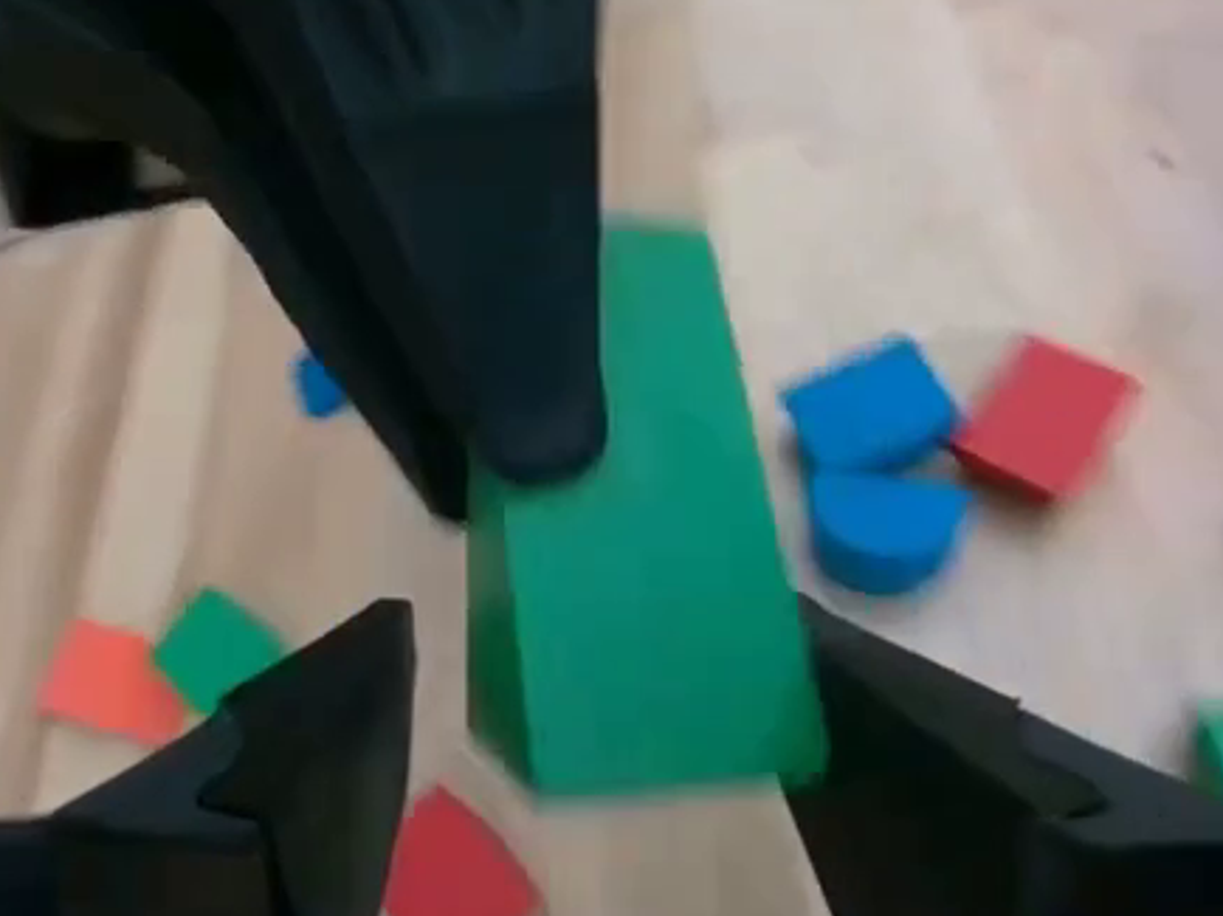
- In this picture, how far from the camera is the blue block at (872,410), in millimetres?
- 240 millimetres
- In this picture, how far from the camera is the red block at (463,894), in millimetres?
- 220 millimetres
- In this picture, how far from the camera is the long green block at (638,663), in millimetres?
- 80 millimetres
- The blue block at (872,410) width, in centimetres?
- 3.9 centimetres
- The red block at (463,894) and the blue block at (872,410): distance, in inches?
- 6.3 inches
